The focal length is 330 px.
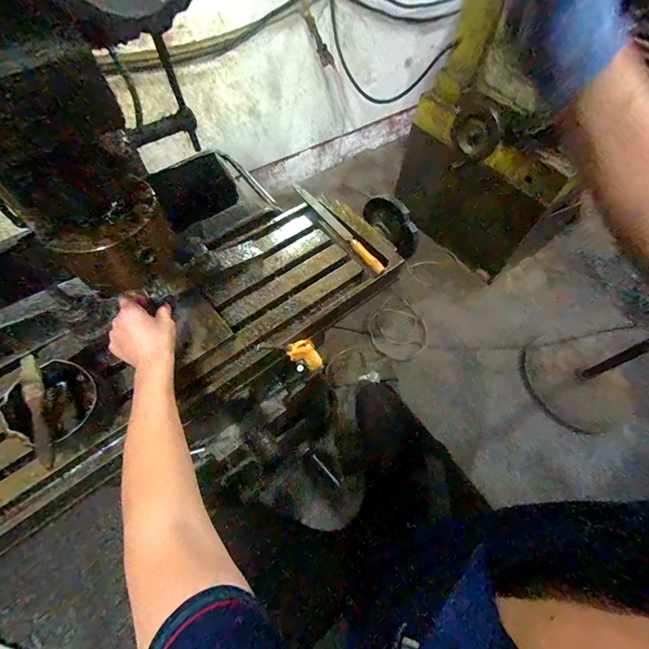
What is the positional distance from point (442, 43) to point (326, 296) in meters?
2.075

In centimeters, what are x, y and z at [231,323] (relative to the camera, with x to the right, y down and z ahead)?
(-15.0, -0.2, 52.5)

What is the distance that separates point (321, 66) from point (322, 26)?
15.1cm

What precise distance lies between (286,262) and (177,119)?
0.947 ft

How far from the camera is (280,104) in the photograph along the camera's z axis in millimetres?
1627

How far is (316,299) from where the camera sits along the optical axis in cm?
55.6

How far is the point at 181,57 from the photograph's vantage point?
4.138 feet

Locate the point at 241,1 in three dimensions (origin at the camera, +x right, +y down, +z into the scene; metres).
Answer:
(-0.320, -1.242, 1.252)

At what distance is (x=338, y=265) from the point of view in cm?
60.3

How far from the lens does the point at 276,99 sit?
1.594 m

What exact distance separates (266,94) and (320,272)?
1.407 metres

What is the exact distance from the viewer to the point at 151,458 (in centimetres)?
30.9

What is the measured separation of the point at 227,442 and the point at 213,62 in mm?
1500

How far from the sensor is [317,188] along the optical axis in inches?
85.53

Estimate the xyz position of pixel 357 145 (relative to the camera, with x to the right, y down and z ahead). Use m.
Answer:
(0.217, -1.174, 2.141)

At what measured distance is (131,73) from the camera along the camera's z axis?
3.950 feet

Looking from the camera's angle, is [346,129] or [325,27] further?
[346,129]

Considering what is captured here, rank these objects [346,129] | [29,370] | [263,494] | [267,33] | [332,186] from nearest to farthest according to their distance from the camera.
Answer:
[29,370]
[263,494]
[267,33]
[346,129]
[332,186]

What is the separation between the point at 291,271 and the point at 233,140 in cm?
135.5

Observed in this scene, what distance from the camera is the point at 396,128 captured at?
2222 millimetres

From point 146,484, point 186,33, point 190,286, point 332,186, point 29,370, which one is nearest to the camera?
point 146,484

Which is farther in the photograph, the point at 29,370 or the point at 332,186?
the point at 332,186

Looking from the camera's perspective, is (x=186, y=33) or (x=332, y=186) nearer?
(x=186, y=33)
